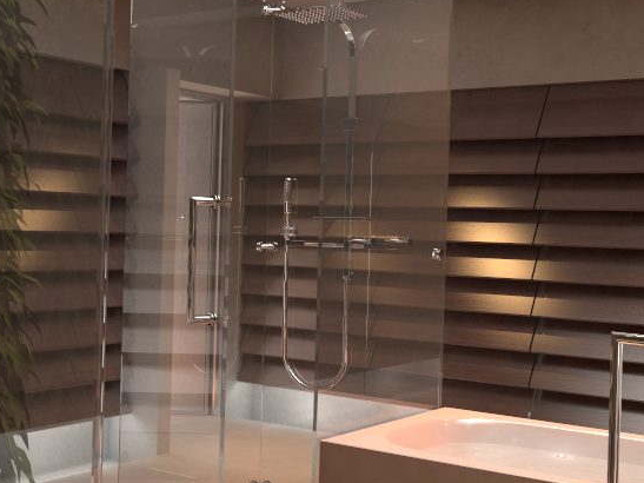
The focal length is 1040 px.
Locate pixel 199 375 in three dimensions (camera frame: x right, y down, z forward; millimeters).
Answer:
(-394, 430, 3345)

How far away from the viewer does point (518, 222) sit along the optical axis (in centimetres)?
572

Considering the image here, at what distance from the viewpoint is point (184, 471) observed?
343 cm

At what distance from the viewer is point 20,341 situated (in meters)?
1.75

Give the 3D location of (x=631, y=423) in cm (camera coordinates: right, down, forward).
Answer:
(155, 91, 536)

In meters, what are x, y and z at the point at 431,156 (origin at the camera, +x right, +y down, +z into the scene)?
(0.42, -0.33, 4.09)

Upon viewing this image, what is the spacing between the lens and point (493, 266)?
5764 millimetres

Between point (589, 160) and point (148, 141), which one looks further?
point (589, 160)

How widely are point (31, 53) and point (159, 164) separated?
1913 millimetres

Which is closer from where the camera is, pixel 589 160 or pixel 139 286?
pixel 139 286

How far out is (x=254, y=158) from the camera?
4.60 metres

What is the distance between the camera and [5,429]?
1.73 m

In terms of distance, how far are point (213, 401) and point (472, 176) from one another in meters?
3.03

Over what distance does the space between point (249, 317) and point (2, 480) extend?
2.88m

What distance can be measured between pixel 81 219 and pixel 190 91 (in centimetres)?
165

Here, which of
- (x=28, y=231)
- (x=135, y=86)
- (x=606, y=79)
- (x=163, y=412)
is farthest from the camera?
(x=606, y=79)

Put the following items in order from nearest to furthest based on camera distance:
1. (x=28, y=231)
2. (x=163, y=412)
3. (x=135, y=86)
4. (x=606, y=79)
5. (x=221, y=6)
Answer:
(x=28, y=231) → (x=221, y=6) → (x=163, y=412) → (x=135, y=86) → (x=606, y=79)

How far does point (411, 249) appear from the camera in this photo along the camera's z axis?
13.0 ft

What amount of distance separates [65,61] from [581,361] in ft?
14.0

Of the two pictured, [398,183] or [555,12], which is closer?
[398,183]

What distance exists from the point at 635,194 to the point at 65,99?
4.08 m

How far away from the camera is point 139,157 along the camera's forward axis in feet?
12.5

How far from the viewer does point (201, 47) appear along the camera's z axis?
337 cm
